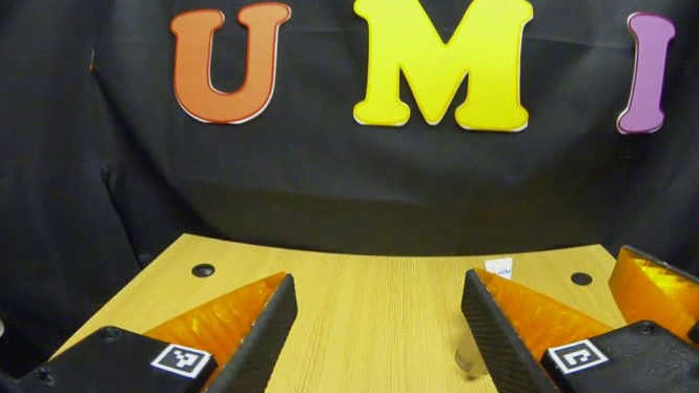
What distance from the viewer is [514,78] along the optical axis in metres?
0.613

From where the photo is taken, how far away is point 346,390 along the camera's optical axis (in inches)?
20.45

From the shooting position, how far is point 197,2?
60.8 cm

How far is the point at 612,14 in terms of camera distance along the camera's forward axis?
503 mm

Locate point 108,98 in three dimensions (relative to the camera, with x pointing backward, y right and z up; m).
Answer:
(-0.702, -0.662, 0.259)

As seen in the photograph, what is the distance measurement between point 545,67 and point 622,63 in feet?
0.800

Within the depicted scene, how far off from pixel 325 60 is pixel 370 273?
1.909 feet

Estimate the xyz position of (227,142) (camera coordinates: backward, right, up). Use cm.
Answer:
(-74.4, -28.8, 13.4)

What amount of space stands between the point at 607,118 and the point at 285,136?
2.560ft

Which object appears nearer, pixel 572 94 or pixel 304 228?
pixel 572 94

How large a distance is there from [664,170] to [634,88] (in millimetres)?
280

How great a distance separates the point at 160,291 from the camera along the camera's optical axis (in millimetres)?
689

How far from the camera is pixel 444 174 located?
725 mm

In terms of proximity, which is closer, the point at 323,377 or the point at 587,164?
the point at 323,377

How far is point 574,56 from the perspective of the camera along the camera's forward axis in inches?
22.48

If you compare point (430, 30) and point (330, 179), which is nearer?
point (430, 30)

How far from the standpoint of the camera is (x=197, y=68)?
67.4cm
